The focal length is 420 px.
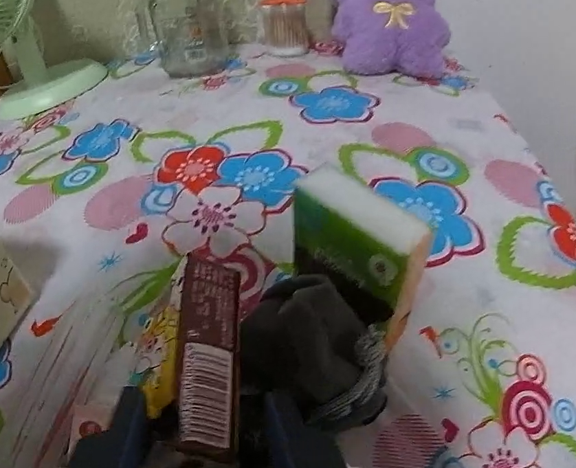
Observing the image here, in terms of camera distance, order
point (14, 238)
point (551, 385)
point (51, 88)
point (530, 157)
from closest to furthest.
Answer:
point (551, 385), point (14, 238), point (530, 157), point (51, 88)

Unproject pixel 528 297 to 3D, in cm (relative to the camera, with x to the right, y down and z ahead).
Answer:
(13.2, 2.9, 20.2)

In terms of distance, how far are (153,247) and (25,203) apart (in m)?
0.14

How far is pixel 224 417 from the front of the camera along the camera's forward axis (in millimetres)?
103

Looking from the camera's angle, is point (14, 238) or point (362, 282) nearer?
point (362, 282)

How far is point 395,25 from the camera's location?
1.348 ft

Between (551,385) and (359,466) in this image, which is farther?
(551,385)

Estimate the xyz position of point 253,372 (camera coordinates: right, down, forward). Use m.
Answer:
(-0.010, 0.044, 0.130)

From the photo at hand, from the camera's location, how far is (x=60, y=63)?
23.32 inches

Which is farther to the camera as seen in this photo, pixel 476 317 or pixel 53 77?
pixel 53 77

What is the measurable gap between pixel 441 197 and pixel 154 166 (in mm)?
209

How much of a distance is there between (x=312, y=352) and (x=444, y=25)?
1.469 ft

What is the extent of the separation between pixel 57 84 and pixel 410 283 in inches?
20.64

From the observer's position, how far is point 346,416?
0.13 metres

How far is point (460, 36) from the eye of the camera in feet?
1.75

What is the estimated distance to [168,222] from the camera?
257mm

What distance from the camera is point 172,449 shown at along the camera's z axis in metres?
0.09

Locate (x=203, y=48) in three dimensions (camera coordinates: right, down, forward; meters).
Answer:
(-0.087, -0.216, 0.448)

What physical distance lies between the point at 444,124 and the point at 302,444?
0.33 meters

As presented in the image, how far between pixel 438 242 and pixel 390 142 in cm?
11.6

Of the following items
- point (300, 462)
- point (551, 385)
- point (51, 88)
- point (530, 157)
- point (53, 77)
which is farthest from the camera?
point (53, 77)

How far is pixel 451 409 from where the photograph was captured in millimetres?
158

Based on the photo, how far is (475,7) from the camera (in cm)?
50.2
